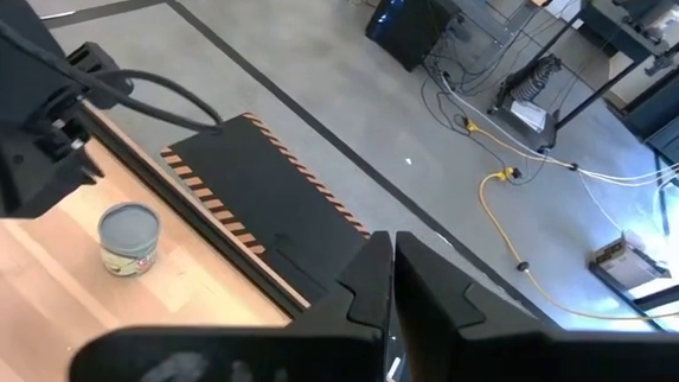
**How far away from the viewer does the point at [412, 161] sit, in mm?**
The camera is 2232mm from the point at [412, 161].

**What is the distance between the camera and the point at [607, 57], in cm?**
380cm.

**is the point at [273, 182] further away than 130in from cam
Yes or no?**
No.

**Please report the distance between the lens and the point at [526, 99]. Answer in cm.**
Looks like 287cm.

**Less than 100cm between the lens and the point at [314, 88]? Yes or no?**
No.

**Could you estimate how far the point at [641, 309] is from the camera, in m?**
Somewhere near 2.37m.

